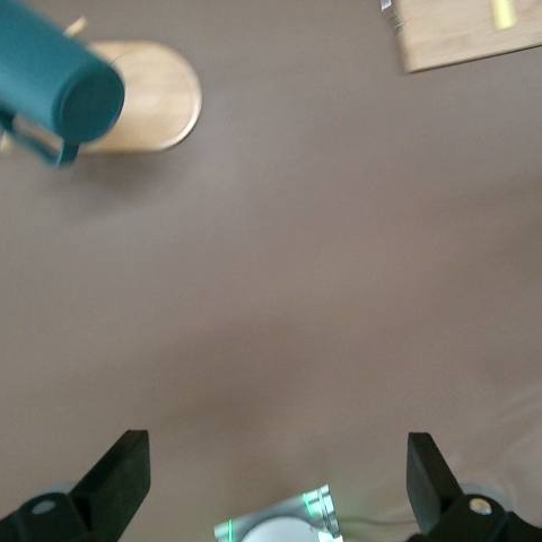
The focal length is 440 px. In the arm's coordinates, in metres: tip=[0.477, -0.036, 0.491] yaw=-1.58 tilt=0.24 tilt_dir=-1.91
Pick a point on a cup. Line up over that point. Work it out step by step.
Cup: at (40, 79)
Spot straight below the gripper: (224, 265)
Gap right in the picture ≈ -0.143 m
Gap up in the picture ≈ 0.188 m
Picture right, in the arm's axes = (cos(yaw), sin(yaw)) = (cos(-1.58), sin(-1.58)) = (-0.009, -1.000)
Picture up, in the arm's axes = (-sin(yaw), cos(yaw)) = (1.000, -0.009)
Move = gap right · picture right + gap up · picture up = -0.143 · (-0.009, -1.000) + 0.188 · (1.000, -0.009) = (0.189, 0.141) m
Goal = tip + move = (0.477, -0.036) + (0.189, 0.141) = (0.666, 0.105) m
Distance to move = √(0.189² + 0.141²) = 0.236 m
Lined up already (within 0.02 m)? 0.236 ≥ 0.02, so no
